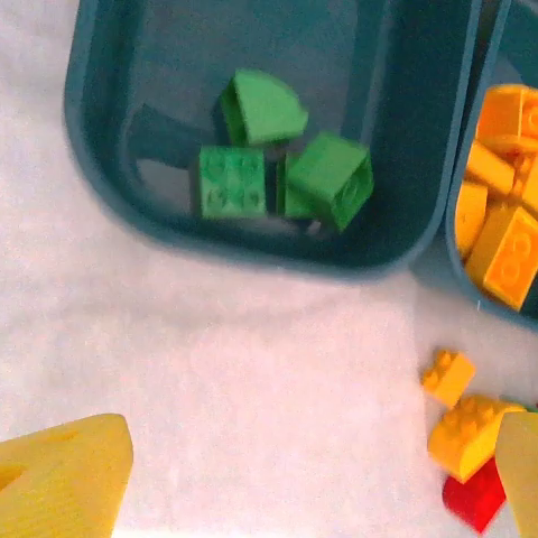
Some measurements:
Making a two-panel strip of the green lego @ x=262, y=111 and the larger yellow brick @ x=462, y=445 arranged as they are in the photo, which panel goes on the right, the green lego @ x=262, y=111 or the larger yellow brick @ x=462, y=445? the larger yellow brick
Which direction, right or left, would a camera pan that heads away from the small yellow brick @ x=446, y=380? left
If the robot finishes with the green lego @ x=262, y=111 and moves on to the larger yellow brick @ x=462, y=445, is its sideways motion in the image to the right or left? right
If the left side of the image is trimmed away right up to the gripper, is the small yellow brick @ x=446, y=380 removed? no
